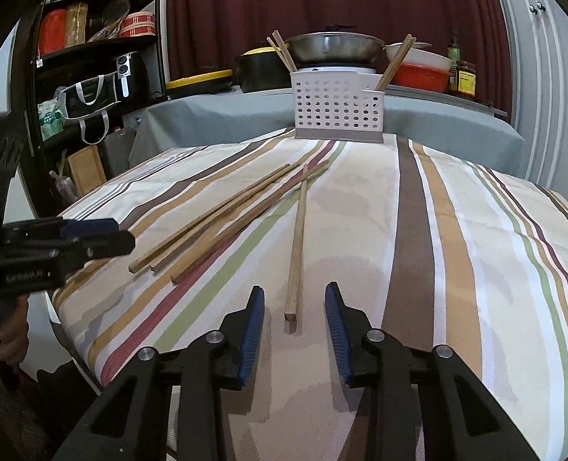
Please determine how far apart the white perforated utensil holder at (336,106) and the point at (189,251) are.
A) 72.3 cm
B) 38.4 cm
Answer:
B)
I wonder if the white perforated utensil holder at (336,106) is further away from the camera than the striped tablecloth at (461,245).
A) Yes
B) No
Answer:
A)
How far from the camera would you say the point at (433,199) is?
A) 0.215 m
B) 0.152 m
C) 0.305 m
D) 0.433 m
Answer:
A)
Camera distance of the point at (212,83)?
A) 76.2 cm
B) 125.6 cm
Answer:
A)
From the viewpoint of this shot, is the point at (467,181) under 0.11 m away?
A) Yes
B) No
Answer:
B)
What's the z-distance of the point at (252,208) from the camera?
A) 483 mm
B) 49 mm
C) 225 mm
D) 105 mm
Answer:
C)
